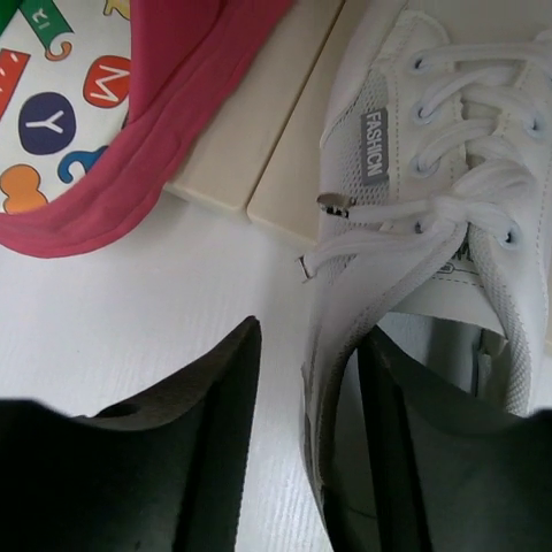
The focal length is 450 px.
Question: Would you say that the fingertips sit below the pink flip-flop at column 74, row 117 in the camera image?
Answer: Yes.

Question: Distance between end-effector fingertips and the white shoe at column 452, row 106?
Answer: The white shoe at column 452, row 106 is 8.8 centimetres away.

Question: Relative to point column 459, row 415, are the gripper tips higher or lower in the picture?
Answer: In the picture, the gripper tips appear higher than point column 459, row 415.

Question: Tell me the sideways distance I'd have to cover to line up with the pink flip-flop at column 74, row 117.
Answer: My estimate is 9.0 centimetres to the left.

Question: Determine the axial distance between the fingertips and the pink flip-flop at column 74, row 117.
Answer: 7.5 centimetres forward.

